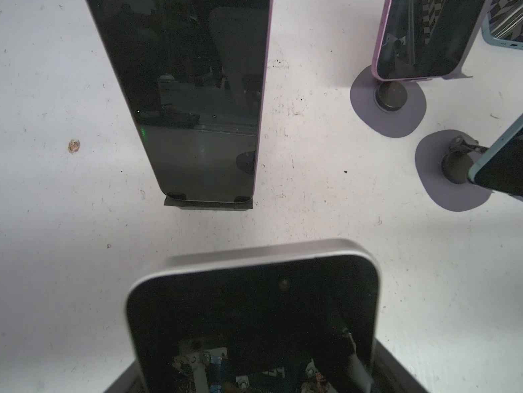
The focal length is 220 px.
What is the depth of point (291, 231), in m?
0.211
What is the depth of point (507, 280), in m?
0.221
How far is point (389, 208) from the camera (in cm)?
22.5
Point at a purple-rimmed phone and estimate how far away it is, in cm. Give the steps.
Position in the image: (429, 23)
Opposite edges: (377, 36), (475, 36)
Size in pixels = 475 - 377 = 98 px
Actual size ≈ 7.3 cm
Depth = focal length × actual size / size in pixels = 220 × 7.3 / 98 = 16.4 cm
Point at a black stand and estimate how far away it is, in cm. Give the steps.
Position in the image: (390, 104)
Opposite edges: (349, 91), (423, 117)
Size in pixels = √((423 - 349)² + (117 - 91)²) = 78 px
Actual size ≈ 8.6 cm
Depth = focal length × actual size / size in pixels = 220 × 8.6 / 78 = 24.3 cm
